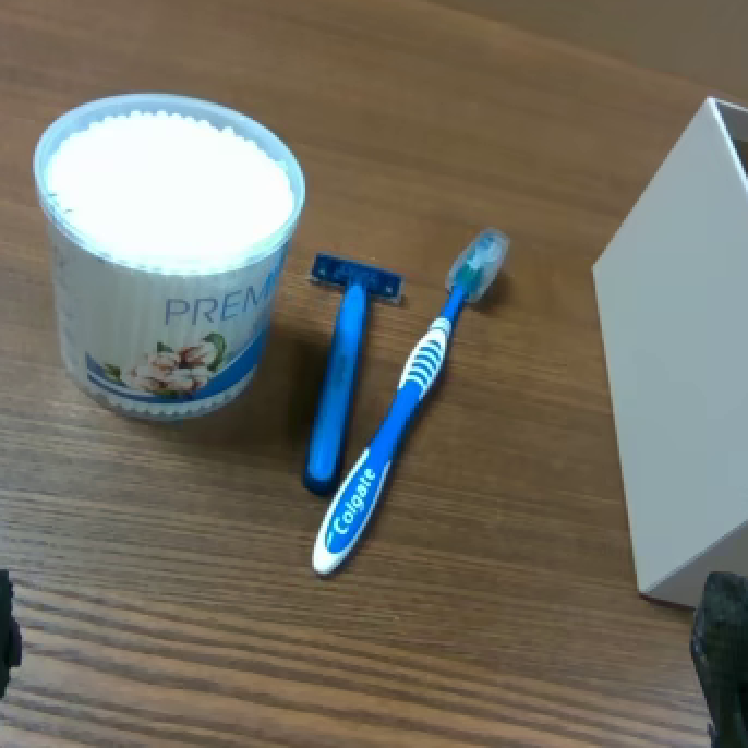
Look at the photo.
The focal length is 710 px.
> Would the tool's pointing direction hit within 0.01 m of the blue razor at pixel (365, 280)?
No.
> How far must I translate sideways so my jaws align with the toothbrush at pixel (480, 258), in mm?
54 mm right to line up with the toothbrush at pixel (480, 258).
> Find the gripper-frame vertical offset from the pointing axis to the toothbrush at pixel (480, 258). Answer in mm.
The gripper's vertical error to the toothbrush at pixel (480, 258), expressed in its own frame, is 29 mm down.
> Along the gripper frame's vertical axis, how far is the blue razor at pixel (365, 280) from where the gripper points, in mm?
The up/down move of the end effector in its own frame that lines it up with the blue razor at pixel (365, 280) is 34 mm down.
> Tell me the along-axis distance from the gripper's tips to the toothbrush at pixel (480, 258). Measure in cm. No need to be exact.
Roughly 24 cm.
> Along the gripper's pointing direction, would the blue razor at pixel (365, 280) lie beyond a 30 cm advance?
No.
